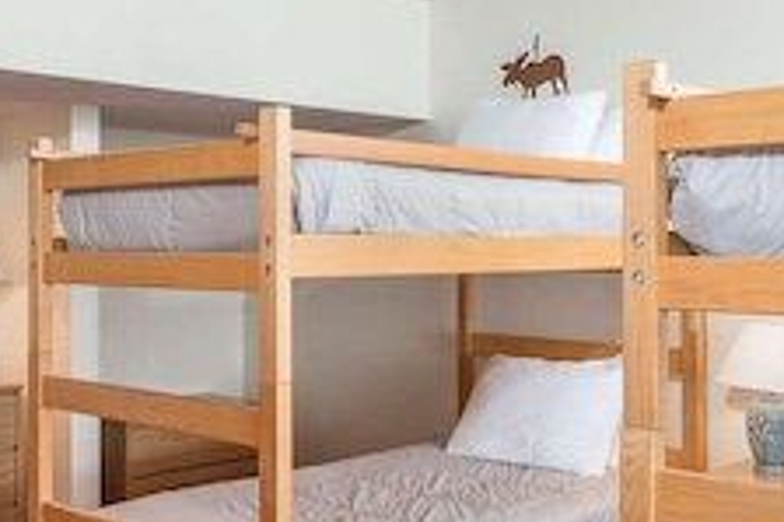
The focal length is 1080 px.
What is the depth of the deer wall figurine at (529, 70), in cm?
437.5
